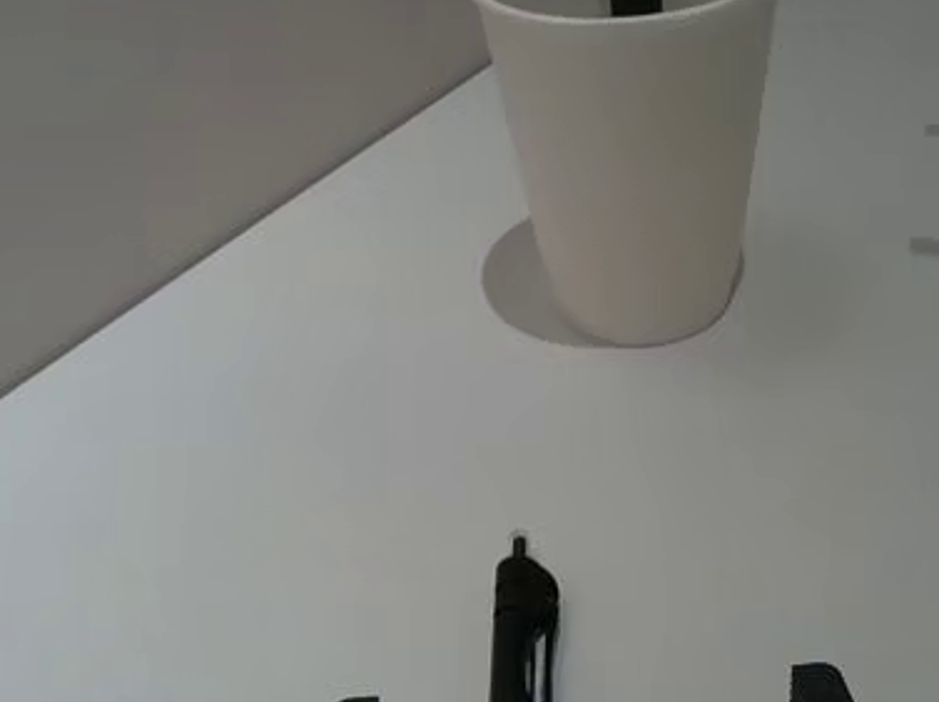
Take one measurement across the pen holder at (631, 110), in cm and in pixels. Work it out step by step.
Physical size ≈ 7.1 cm
Opposite edges: (516, 155), (763, 87)
Apparent size = √((763 − 516)² + (155 − 87)²) = 256 px
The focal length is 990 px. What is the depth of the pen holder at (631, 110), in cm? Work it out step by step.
Distance from the camera = focal length × physical size ÷ apparent size = 990 × 7.1 ÷ 256 = 27.5 cm
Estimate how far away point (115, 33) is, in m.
0.317
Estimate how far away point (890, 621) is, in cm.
23.9
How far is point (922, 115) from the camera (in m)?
0.410
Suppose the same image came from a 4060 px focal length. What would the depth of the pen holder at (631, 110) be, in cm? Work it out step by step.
Distance from the camera = focal length × physical size ÷ apparent size = 4060 × 7.1 ÷ 256 = 112.6 cm
